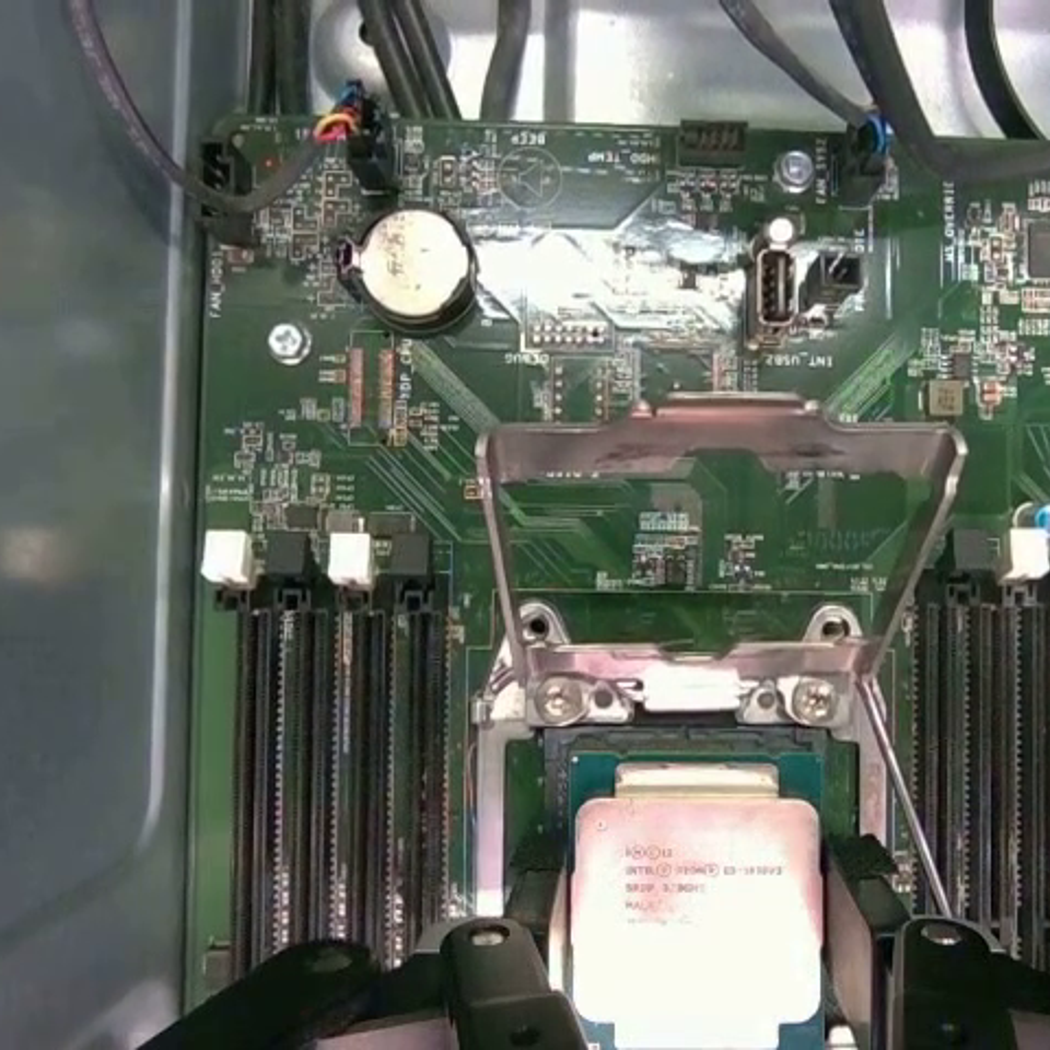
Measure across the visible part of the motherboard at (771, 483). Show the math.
Physical span ≈ 14.4 cm
Opposite edges: (769, 909), (774, 133)
Span in pixels = √((774 − 769)² + (909 − 133)²) = 776 px
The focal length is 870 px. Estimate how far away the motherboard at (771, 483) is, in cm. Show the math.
Depth = focal length × physical span ÷ span in pixels = 870 × 14.4 ÷ 776 = 16.1 cm
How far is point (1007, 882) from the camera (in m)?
0.161
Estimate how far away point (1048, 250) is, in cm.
16.9
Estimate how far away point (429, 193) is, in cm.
16.4
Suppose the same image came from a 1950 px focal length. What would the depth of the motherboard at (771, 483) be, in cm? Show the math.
Depth = focal length × physical span ÷ span in pixels = 1950 × 14.4 ÷ 776 = 36.2 cm
